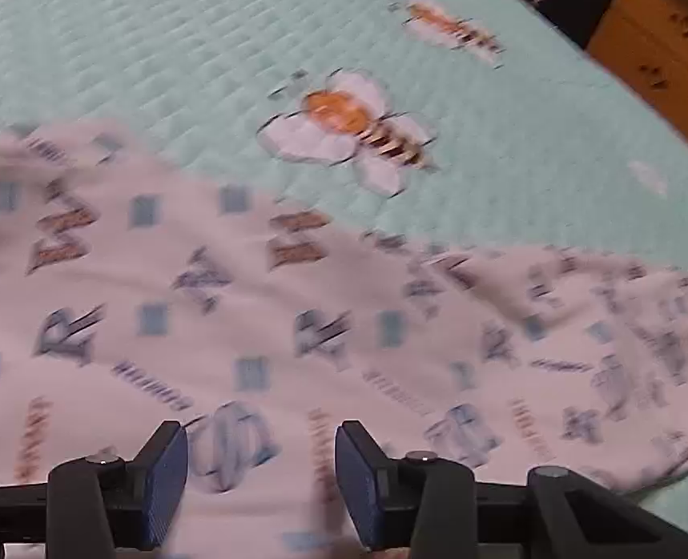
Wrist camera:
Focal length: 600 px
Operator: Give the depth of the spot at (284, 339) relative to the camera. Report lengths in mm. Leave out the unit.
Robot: 199
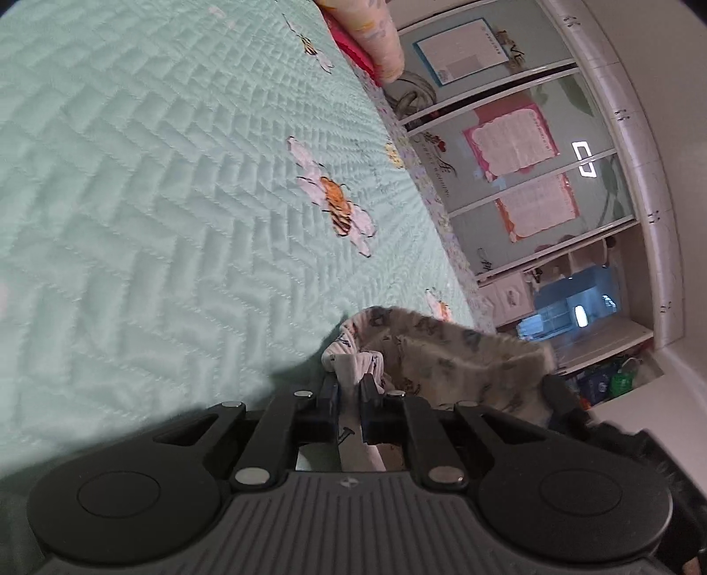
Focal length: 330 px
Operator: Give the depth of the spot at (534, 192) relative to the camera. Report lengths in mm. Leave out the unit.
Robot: 2161
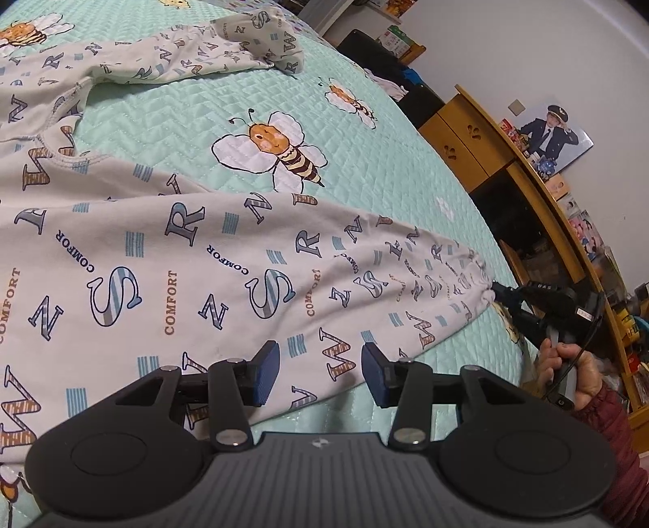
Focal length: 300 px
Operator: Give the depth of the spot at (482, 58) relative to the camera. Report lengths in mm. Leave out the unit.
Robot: 1407
